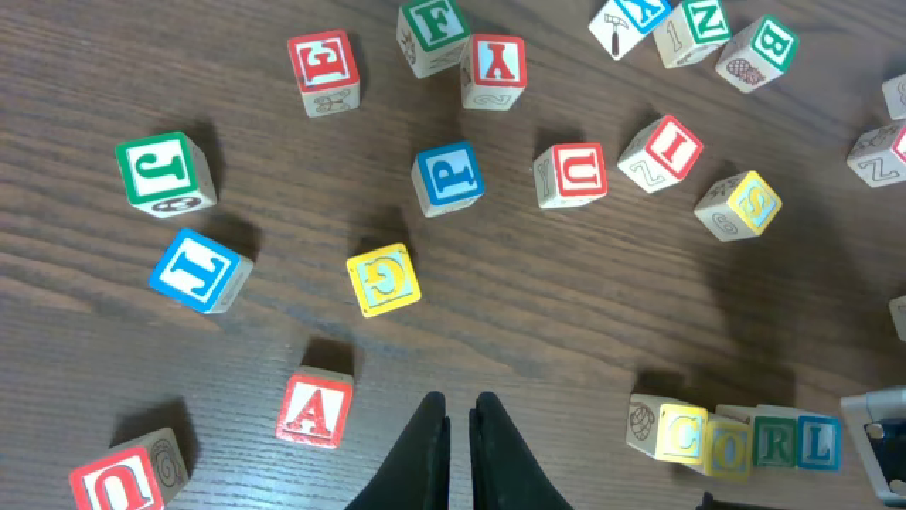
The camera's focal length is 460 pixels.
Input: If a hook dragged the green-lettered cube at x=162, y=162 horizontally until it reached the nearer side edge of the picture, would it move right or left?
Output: left
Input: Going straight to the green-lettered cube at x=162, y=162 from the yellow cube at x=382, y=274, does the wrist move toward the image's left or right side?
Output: left
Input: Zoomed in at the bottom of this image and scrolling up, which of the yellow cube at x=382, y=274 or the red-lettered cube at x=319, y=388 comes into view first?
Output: the red-lettered cube
